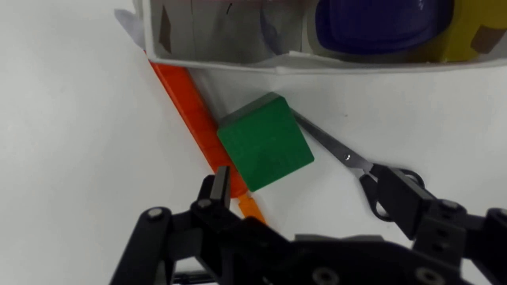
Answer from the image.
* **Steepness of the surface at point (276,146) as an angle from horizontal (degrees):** 0°
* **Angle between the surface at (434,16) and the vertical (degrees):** 70°
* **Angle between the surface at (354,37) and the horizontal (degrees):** 13°
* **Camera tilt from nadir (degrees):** 15°
